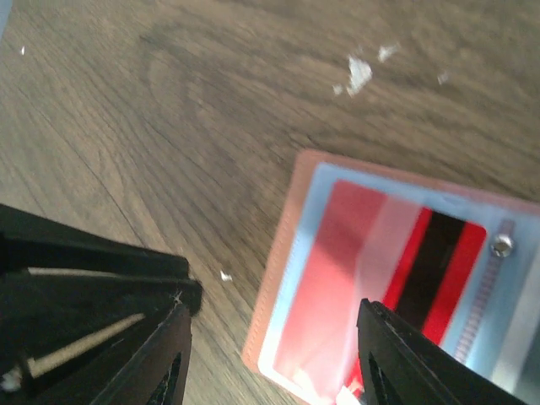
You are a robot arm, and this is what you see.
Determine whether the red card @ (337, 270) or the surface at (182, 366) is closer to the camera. the surface at (182, 366)
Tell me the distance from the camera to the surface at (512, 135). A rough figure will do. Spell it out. eleven centimetres
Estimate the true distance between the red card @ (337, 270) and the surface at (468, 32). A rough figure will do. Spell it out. ten centimetres
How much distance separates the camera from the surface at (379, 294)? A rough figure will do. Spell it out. twelve centimetres
